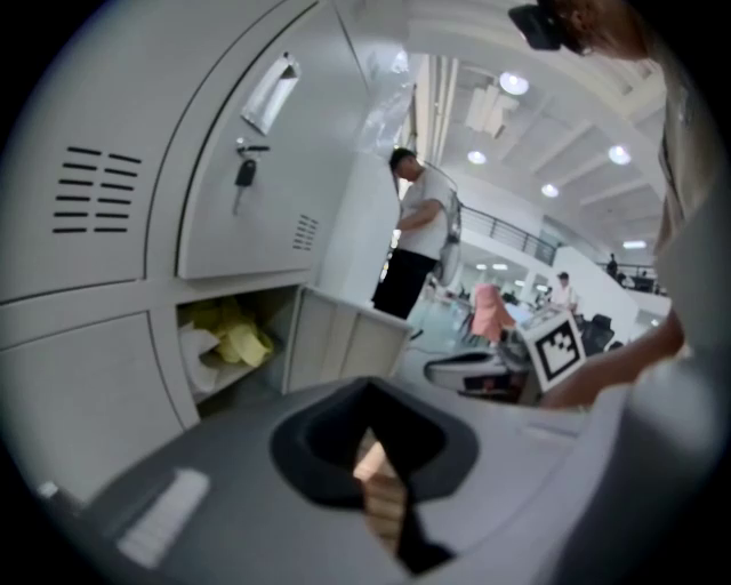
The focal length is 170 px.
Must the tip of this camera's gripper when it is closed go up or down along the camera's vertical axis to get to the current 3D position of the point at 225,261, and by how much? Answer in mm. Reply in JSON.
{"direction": "up", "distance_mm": 90}

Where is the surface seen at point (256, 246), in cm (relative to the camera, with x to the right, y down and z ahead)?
(-14.5, -6.2, 19.8)

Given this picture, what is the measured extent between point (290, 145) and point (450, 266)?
119.2cm

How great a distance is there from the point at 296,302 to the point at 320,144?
12.27 inches

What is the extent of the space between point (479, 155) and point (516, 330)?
6.324m

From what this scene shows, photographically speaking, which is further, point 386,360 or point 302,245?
point 386,360

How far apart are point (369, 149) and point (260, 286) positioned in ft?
1.525

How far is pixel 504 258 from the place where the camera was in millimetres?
4800

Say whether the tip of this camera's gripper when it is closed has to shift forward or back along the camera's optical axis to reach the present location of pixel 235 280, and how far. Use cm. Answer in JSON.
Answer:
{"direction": "forward", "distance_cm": 8.5}

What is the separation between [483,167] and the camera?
4.040 meters

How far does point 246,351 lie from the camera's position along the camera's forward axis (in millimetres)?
310

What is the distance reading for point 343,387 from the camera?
9.0 cm

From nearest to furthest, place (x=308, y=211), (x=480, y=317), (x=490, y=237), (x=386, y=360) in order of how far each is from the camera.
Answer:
(x=308, y=211), (x=386, y=360), (x=480, y=317), (x=490, y=237)

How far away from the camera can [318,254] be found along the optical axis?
372mm

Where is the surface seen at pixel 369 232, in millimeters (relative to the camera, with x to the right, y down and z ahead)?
(7, -180, 489)

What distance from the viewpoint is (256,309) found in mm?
457

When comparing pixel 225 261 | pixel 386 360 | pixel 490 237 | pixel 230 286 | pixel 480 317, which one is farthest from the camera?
pixel 490 237

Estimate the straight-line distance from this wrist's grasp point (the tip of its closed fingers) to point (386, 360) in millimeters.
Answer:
258

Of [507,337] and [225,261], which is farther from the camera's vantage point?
[507,337]

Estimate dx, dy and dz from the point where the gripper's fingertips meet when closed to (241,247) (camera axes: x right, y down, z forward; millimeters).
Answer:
(-159, -109, 66)

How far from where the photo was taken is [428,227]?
105.8 cm

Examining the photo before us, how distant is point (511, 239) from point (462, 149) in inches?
129.98

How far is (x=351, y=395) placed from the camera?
0.085 m

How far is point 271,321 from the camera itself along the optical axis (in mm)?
449

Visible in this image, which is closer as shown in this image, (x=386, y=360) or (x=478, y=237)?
(x=386, y=360)

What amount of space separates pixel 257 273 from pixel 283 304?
0.713 ft

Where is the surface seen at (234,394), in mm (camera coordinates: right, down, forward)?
(-414, 317, 411)
